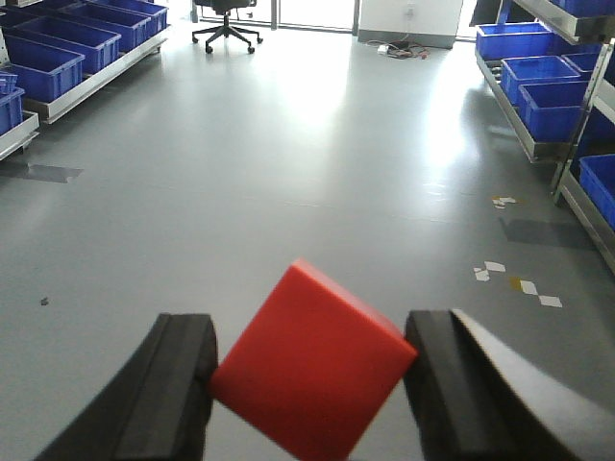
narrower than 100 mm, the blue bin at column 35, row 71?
no
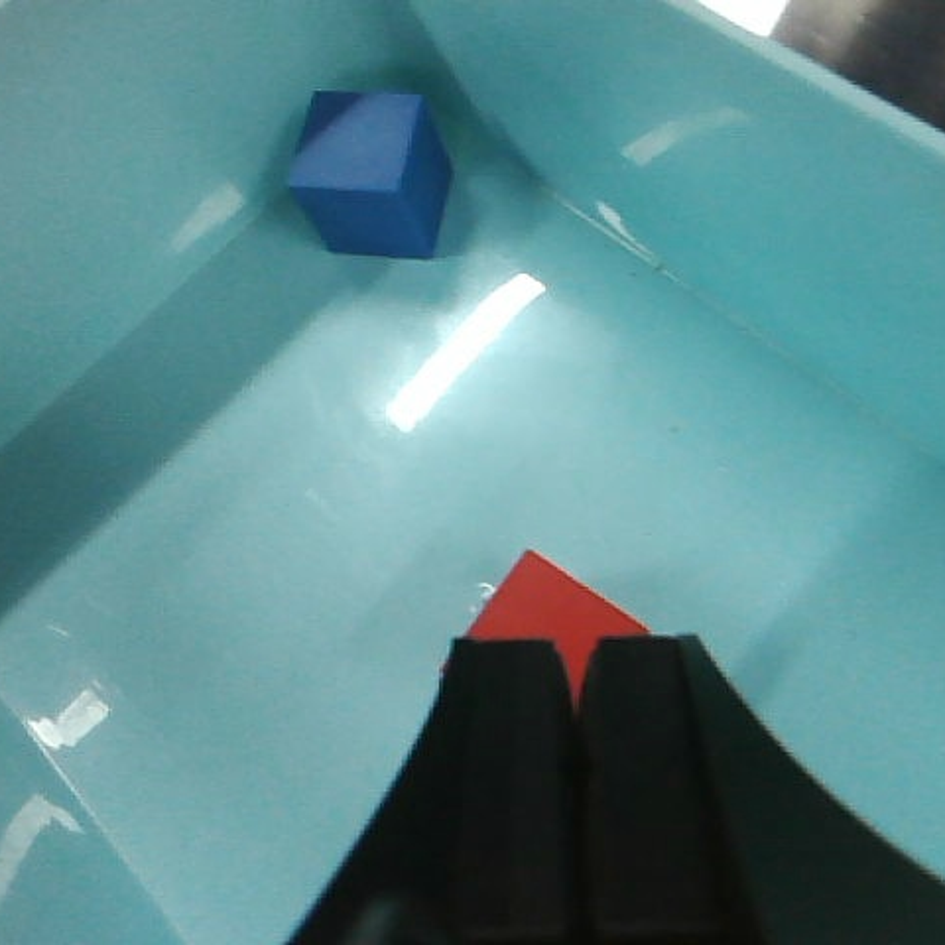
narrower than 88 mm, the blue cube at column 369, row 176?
yes
